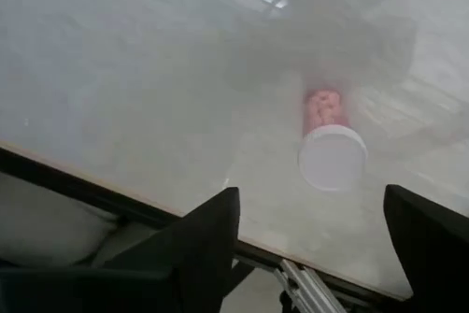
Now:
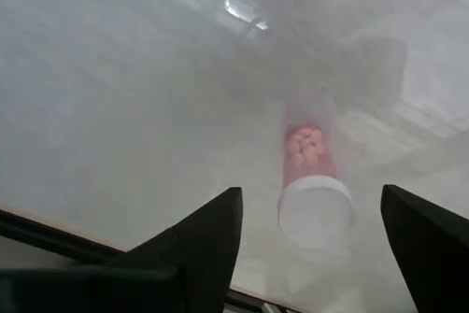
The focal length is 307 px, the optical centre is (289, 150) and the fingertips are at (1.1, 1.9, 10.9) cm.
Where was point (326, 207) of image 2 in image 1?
[341, 154]
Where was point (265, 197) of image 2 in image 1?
[285, 156]
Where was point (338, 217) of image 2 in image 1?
[353, 162]
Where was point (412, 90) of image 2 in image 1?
[424, 65]
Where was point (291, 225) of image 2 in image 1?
[309, 168]
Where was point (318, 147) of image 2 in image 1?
[335, 109]
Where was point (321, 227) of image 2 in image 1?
[338, 170]
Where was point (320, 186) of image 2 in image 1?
[336, 133]
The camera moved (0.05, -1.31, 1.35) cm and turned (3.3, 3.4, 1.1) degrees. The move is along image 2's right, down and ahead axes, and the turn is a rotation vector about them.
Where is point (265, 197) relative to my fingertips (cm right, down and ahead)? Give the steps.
In image 1: (285, 156)
Lens distortion: small
With the camera's turn undone = (285, 156) rotated by (-3.3, -3.4, -1.1) degrees = (267, 174)
Parallax in y = 174 − 197 = -23 px
Pixels from centre = 174 − 150 = 24 px
Depth = (focal length × move down − pixels from centre × move ahead) ÷ parallax = (307 × (-1.31) − 24 × 1.35) ÷ (-23) = (-402.17 − 32.4) ÷ (-23) = -434.57 ÷ (-23) = 18.9 cm
Right of the camera = (x − centre x) × depth ÷ focal length = (265 − 289) × 18.9 ÷ 307 = -1.5 cm
Down from the camera = (y − centre y) × depth ÷ focal length = (197 − 150) × 18.9 ÷ 307 = 2.9 cm
From the fingertips = (right, down, depth) − fingertips = (-1.5, 2.9, 18.9) − (1.1, 1.9, 10.9) = (-2.6, 1.0, 8.0) cm
Between the fingers? no
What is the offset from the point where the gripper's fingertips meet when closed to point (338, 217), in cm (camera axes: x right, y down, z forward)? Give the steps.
In image 1: (353, 162)
Lens distortion: small
With the camera's turn undone = (353, 162) rotated by (-3.3, -3.4, -1.1) degrees = (335, 179)
Parallax in y = 179 − 217 = -38 px
Pixels from centre = 179 − 150 = 29 px
Depth = (focal length × move down − pixels from centre × move ahead) ÷ parallax = (307 × (-1.31) − 29 × 1.35) ÷ (-38) = (-402.17 − 39.15) ÷ (-38) = -441.32 ÷ (-38) = 11.6 cm
Right of the camera = (x − centre x) × depth ÷ focal length = (338 − 289) × 11.6 ÷ 307 = 1.9 cm
Down from the camera = (y − centre y) × depth ÷ focal length = (217 − 150) × 11.6 ÷ 307 = 2.5 cm
From the fingertips = (right, down, depth) − fingertips = (1.9, 2.5, 11.6) − (1.1, 1.9, 10.9) = (0.8, 0.6, 0.7) cm
Between the fingers? yes
